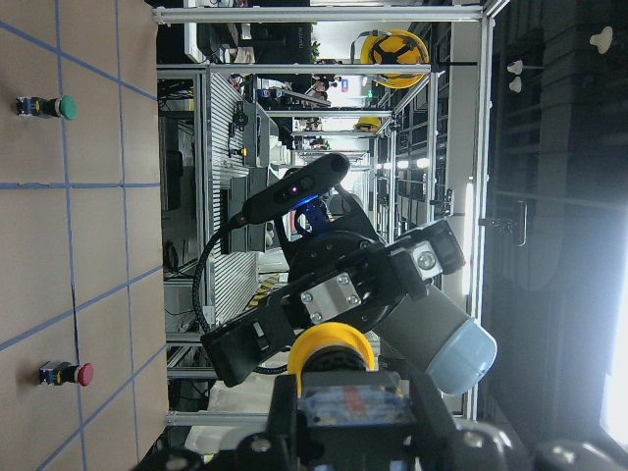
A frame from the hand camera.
* **extra camera distance the spot at column 116, row 366 compared to the spot at column 271, row 332:** 0.80 metres
* **the spot at column 231, row 345 camera range:** 0.25 metres
* **the spot at column 92, row 170 depth value:** 0.95 metres
* **closest to lens, the spot at column 86, row 321 or the spot at column 51, row 41:** The spot at column 51, row 41
